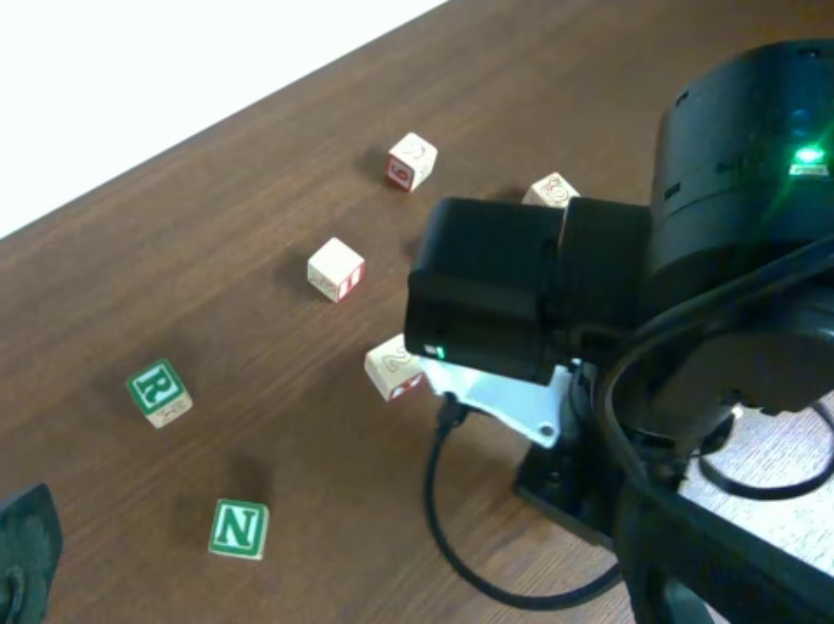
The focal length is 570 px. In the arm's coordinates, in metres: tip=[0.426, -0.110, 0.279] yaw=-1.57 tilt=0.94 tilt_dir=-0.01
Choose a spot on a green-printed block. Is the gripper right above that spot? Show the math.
Green-printed block: at (240, 528)
Spot straight below the gripper: (329, 582)
Gap right in the image ~ -0.053 m
Gap up in the image ~ 0.027 m
Image right, in the arm's axes = (cos(yaw), sin(yaw)) = (cos(-1.57), sin(-1.57)) = (0.001, -1.000)
Image up, in the arm's axes = (-sin(yaw), cos(yaw)) = (1.000, 0.001)
Move = gap right * image right + gap up * image up = -0.053 * (0.001, -1.000) + 0.027 * (1.000, 0.001) = (0.027, 0.053) m
Goal = tip + move = (0.426, -0.110) + (0.027, 0.053) = (0.453, -0.057) m
Distance to move = sqrt(0.027**2 + 0.053**2) = 0.059 m
Lined up (within 0.02 m)? 0.059 >= 0.02, so no
